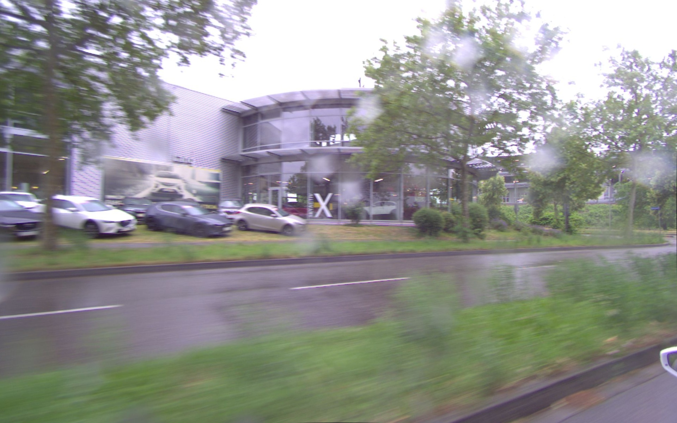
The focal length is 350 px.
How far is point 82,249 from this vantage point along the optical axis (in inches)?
365

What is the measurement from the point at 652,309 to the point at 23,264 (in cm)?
1129

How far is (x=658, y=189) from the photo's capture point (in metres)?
38.4

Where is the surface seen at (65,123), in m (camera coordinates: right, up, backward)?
(-9.69, 3.07, -12.17)

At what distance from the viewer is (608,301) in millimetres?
4154

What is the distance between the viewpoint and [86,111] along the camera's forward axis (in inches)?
461

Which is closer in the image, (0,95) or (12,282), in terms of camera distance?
(12,282)

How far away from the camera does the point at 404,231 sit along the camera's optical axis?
847 inches

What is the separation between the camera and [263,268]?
32.5 ft

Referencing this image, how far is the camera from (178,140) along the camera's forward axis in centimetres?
2570

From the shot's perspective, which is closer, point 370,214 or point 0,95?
point 0,95

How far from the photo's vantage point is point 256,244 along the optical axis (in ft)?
35.5

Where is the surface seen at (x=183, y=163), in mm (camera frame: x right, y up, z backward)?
(-11757, 3655, -25865)

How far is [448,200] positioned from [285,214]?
12.1 m

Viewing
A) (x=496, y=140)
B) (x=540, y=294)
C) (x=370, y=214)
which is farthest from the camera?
(x=370, y=214)

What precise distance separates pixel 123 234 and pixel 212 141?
45.9ft

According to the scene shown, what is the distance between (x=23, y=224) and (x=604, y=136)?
1171 inches

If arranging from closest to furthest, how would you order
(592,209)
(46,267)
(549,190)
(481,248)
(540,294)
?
(540,294) < (46,267) < (481,248) < (549,190) < (592,209)

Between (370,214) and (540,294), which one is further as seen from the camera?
(370,214)

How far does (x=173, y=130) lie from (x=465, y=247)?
71.8 ft

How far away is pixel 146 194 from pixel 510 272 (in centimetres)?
2478

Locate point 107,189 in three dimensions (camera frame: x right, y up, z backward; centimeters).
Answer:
(-1504, 153, -2235)

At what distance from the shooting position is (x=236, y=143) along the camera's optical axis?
2913 cm
